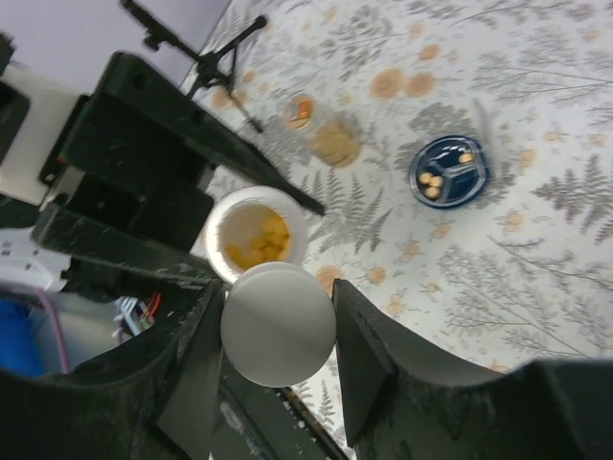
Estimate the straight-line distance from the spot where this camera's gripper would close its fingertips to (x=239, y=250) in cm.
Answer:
5.7

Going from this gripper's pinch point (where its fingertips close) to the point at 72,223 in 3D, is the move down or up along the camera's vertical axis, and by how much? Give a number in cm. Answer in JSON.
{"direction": "up", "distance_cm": 2.3}

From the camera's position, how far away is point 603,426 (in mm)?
32

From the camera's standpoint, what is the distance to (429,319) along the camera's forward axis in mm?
391

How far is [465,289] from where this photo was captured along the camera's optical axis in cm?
38.1

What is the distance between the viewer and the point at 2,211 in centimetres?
28.3

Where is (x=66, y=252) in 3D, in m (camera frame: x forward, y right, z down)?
(0.187, -0.113, 0.011)

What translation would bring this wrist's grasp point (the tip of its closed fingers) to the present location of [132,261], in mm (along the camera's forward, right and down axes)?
(54, -78, -4)

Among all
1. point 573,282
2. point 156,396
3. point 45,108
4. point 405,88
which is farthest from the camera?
point 405,88

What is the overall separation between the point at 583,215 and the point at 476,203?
0.273 feet

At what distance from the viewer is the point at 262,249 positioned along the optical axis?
0.671 ft

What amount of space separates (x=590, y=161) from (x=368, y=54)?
27.3cm

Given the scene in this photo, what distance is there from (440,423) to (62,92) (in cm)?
20.9

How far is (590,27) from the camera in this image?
1.254ft

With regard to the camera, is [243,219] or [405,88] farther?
[405,88]

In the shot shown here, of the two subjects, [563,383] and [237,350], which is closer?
[563,383]

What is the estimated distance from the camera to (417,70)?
467 mm

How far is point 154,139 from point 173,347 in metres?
0.160

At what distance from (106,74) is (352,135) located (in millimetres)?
335

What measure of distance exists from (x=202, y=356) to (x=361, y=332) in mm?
36

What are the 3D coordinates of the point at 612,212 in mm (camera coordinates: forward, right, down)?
(338, 240, -14)

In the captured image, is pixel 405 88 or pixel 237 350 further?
pixel 405 88

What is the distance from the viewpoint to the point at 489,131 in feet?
1.335

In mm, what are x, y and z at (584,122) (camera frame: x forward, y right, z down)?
(365, 236, -92)

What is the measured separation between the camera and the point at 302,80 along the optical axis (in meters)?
0.561

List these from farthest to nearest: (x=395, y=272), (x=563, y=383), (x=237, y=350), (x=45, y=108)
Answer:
(x=395, y=272), (x=45, y=108), (x=237, y=350), (x=563, y=383)

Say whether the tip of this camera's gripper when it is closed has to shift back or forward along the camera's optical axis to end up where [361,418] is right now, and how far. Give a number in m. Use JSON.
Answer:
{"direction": "back", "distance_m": 0.069}
